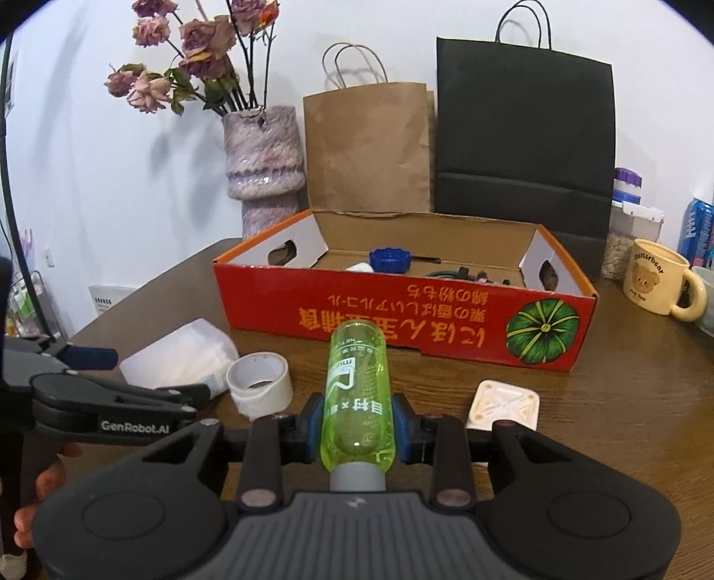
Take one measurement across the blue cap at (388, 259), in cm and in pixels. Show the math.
Physical span ≈ 5.3 cm
Opposite edges: (369, 259), (411, 261)
Apparent span = √((411 − 369)² + (261 − 259)²) = 42 px
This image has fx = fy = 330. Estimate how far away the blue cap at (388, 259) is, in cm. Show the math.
Distance = focal length × physical span / apparent span = 330 × 5.3 / 42 = 41.6 cm
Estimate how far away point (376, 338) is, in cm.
16.4
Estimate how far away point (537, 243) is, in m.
0.369
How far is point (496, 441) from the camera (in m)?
0.084
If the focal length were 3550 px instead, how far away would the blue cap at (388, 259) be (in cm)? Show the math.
Distance = focal length × physical span / apparent span = 3550 × 5.3 / 42 = 448.0 cm
